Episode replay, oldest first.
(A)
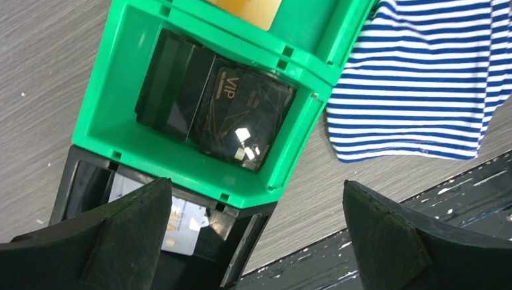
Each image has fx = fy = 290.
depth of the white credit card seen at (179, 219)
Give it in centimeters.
31
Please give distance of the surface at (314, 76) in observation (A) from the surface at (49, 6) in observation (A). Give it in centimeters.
25
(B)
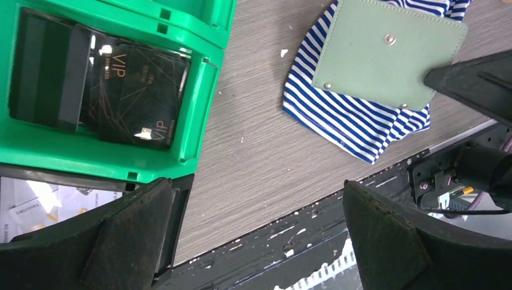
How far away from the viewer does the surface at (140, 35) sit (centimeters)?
23
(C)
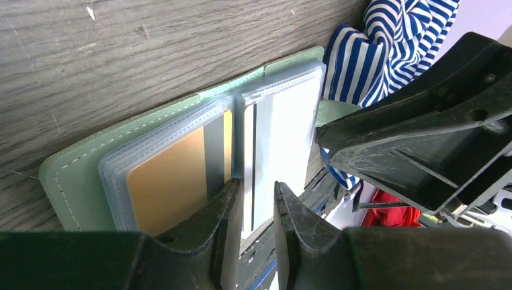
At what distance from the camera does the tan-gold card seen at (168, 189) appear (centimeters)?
11
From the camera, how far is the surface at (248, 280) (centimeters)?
24
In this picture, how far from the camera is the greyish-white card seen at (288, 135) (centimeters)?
17
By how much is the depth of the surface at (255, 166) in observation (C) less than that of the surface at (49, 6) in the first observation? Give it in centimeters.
12
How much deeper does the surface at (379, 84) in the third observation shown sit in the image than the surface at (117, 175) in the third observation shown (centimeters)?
15
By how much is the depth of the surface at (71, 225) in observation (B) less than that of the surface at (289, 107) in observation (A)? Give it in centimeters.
19
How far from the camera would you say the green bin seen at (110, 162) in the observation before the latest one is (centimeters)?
22
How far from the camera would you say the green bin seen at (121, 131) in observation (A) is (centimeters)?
25
